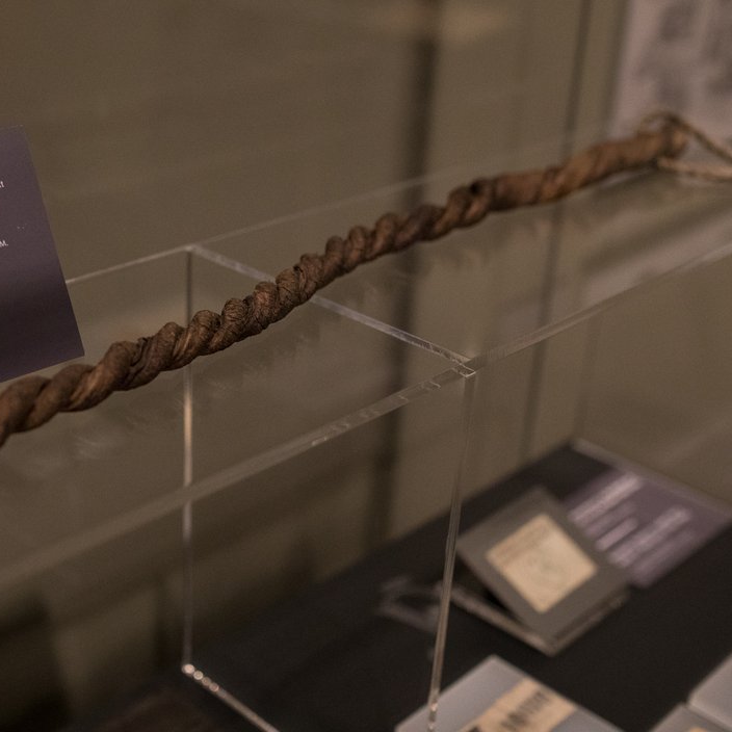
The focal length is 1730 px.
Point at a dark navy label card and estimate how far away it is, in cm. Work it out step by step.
Pixel: (644, 523)
Opposite edges: (566, 502), (712, 538)
Size in the image = sqrt((712 - 566)**2 + (538 - 502)**2) = 150 px
Physical size ~ 12.4 cm
Distance = focal length * physical size / size in the image = 1730 * 12.4 / 150 = 143.0 cm
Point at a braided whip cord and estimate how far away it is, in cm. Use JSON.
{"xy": [170, 346], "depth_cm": 95.4}
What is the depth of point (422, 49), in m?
1.317
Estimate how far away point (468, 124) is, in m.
1.377
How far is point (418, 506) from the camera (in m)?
1.489
